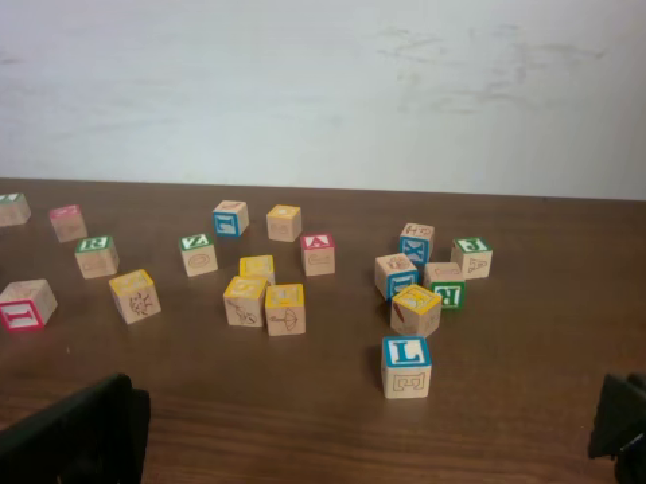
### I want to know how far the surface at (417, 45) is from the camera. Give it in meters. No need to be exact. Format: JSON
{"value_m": 0.52}

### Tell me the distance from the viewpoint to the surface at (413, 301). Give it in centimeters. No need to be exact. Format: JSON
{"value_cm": 35}

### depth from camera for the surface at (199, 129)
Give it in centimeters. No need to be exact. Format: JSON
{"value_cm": 63}

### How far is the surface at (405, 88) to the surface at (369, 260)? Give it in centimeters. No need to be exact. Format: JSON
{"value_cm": 24}

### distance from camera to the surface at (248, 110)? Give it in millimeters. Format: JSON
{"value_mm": 601}

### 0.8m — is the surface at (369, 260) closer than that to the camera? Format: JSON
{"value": true}

